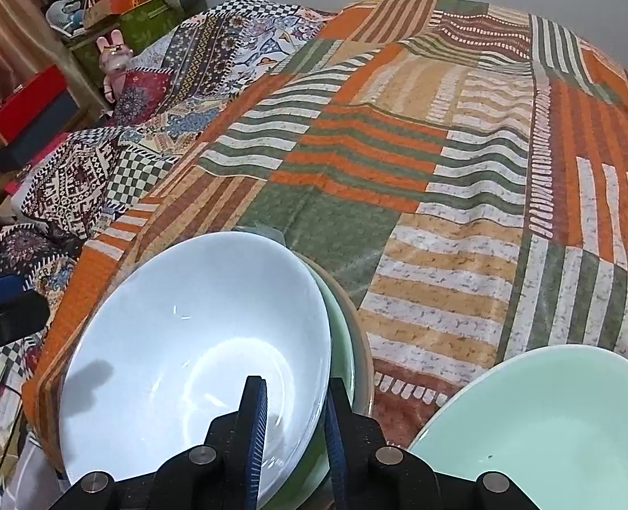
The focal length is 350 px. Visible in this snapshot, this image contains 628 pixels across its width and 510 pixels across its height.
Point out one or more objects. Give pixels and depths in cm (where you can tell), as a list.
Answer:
- beige bowl [363,358]: 12.4 cm
- white bowl [198,358]: 16.6 cm
- green bowl [339,325]
- green plate [556,467]: 11.8 cm

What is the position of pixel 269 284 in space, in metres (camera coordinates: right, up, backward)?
(-0.019, -0.013, -0.151)

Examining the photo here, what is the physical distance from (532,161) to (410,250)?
0.132m

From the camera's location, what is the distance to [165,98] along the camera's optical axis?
0.742m

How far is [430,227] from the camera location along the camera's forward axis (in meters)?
0.215

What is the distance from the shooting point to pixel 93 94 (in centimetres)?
129.4

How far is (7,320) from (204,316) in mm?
98

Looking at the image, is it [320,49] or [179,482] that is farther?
[320,49]

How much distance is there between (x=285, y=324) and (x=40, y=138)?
97.4cm

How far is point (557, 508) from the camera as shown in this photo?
0.105 metres

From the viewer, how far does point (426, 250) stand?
0.680 feet

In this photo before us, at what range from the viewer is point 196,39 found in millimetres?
737

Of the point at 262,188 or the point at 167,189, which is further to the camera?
the point at 167,189

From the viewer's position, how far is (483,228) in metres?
0.196

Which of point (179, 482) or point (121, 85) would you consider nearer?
point (179, 482)

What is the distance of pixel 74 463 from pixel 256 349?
0.107 meters

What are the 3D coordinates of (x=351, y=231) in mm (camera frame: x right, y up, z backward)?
(24, 16, -228)

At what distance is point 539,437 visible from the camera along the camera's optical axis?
0.128 meters
